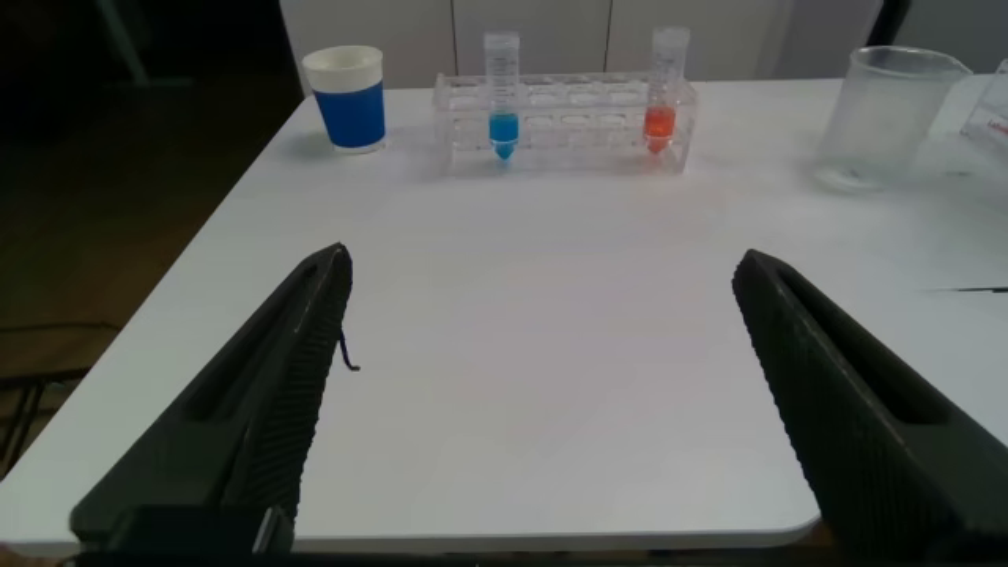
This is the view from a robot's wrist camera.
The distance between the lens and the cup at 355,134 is 52.3 centimeters.
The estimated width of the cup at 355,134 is 6.3 centimeters.
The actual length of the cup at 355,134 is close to 10.7 centimeters.
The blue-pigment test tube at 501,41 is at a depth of 43.9 centimeters.
